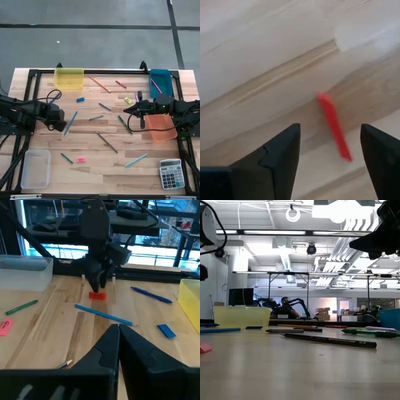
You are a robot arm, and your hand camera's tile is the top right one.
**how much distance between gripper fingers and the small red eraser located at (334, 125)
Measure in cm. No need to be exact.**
2 cm from the fingertips.

